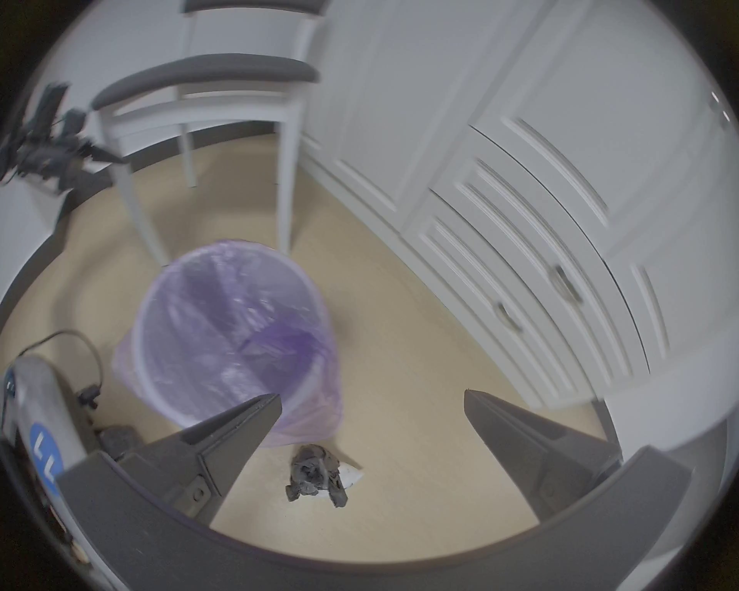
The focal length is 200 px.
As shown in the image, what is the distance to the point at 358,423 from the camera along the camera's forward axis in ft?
1.27

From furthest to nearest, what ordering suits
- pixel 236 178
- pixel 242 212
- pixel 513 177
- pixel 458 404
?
1. pixel 236 178
2. pixel 242 212
3. pixel 458 404
4. pixel 513 177

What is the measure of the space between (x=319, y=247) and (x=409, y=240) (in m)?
0.28

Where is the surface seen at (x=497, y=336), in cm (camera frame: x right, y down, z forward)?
(39.3, 12.4, 54.4)

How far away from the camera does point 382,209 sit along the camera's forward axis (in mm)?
616

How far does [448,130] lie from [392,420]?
67.9 cm

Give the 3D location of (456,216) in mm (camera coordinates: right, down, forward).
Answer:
(222, -202, 465)

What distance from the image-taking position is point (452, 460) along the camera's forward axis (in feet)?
1.31

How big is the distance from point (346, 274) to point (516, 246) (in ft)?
1.47

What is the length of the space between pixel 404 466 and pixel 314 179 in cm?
101.5

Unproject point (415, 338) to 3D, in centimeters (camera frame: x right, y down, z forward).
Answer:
(13.0, 11.9, 54.8)

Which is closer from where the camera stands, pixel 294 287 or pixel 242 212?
pixel 294 287

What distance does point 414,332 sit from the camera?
1.828 feet

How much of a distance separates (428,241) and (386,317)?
254mm

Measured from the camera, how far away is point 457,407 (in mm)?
482

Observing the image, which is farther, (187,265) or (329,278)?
(329,278)

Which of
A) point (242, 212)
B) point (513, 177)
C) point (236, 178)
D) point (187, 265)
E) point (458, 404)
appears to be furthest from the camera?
point (236, 178)

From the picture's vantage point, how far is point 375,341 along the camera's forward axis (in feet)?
1.65

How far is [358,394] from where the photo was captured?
0.42m

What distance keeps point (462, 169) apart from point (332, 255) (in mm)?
418

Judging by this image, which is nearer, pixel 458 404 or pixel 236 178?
pixel 458 404

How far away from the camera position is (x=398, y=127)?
1.391 ft

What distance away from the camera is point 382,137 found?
0.47 meters
